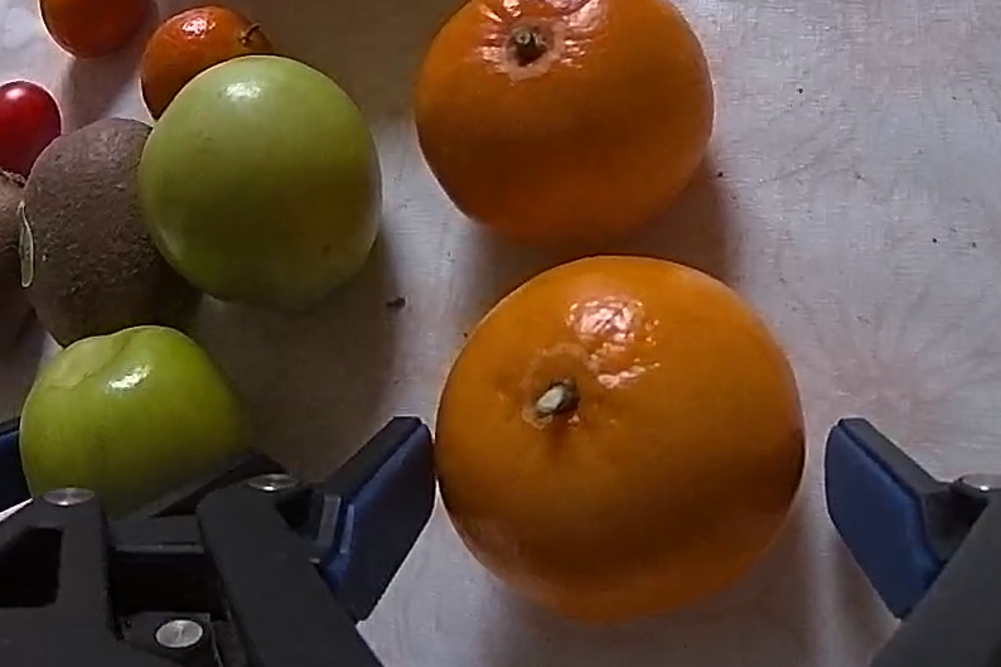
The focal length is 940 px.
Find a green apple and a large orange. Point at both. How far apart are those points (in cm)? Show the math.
Green apple: pixel (262, 159), depth: about 18.2 cm
Large orange: pixel (619, 426), depth: about 13.4 cm
Offset in the image plane: about 8.4 cm
Depth offset = 18.2 - 13.4 = 4.8 cm
Straight-line distance = sqrt(offset in the image plane^2 + depth offset^2) = sqrt(8.4^2 + 4.8^2) = 9.7 cm
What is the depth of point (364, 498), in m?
0.108
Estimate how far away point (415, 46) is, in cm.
24.0
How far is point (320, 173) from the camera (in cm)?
18.6
